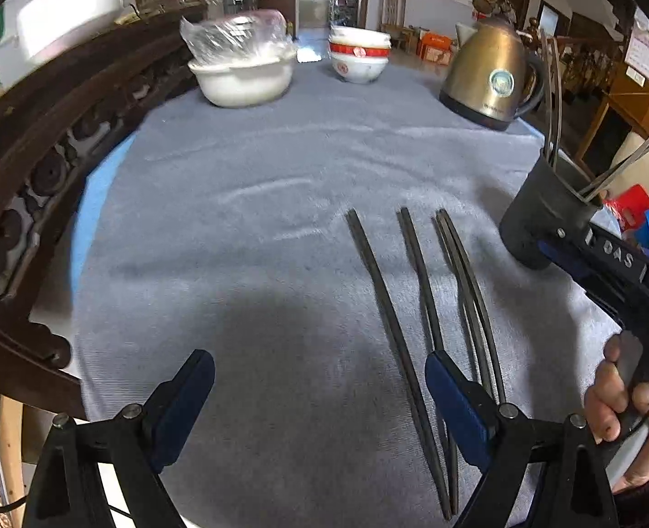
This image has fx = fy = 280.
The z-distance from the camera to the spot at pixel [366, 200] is 26 centimetres.
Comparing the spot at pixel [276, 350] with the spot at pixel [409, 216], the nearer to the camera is the spot at pixel [276, 350].
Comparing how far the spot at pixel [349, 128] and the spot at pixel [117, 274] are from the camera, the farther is the spot at pixel [349, 128].
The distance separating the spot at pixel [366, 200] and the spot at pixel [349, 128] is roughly 15 centimetres.
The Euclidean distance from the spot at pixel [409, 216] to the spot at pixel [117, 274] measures 27 centimetres.
